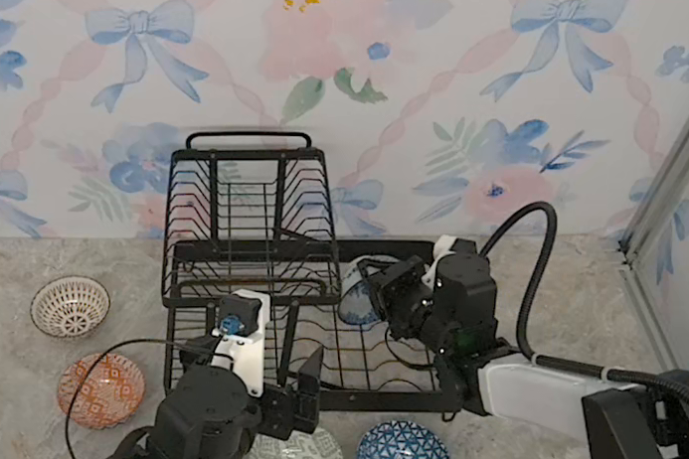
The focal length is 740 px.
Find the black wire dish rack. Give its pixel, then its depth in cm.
(254, 215), 98.6 cm
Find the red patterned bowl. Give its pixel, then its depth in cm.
(99, 389), 103.2 cm
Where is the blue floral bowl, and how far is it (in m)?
(357, 296), 0.974 m
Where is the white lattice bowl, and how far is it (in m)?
(73, 306), 1.116 m
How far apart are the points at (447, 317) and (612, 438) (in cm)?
27.7
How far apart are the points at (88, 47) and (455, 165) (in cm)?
57.1
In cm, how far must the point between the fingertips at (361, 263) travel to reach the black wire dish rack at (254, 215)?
15.6
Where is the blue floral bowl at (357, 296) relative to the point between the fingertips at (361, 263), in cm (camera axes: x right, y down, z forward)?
-0.7, 4.4, -1.0
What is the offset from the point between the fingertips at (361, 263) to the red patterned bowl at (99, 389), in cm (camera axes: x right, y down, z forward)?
-35.5, 17.2, 4.8
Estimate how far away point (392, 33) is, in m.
0.982
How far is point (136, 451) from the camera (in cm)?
62.2
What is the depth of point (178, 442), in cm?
55.5
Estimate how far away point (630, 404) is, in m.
0.561
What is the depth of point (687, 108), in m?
1.060
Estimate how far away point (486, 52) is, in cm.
100.5
